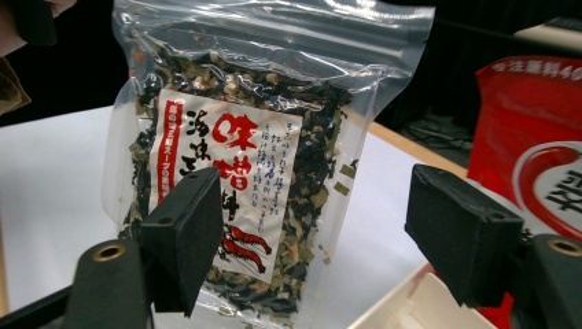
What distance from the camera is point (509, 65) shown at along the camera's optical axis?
0.594 ft

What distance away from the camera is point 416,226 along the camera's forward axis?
9.2 centimetres

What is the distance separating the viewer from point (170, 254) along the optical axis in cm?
6.6

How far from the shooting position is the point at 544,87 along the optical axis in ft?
0.556

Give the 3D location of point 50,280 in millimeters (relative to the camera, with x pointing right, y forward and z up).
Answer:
(-220, 271, -105)

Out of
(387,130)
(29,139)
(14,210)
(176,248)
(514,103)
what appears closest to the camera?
(176,248)

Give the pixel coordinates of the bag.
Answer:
(240, 170)

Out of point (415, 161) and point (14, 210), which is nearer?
point (14, 210)

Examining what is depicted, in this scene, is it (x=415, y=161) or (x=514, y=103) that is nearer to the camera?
(x=514, y=103)

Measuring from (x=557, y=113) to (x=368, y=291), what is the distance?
20.3 cm

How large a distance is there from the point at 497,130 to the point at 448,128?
81.38 inches

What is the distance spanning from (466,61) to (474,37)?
99.1cm

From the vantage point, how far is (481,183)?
0.230 meters

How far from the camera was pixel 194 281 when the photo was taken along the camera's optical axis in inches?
2.86

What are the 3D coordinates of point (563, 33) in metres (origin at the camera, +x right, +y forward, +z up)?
(0.938, 1.019, 0.454)

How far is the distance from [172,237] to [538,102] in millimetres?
212

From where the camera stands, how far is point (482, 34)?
0.960 m

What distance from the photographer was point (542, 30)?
1.036 m
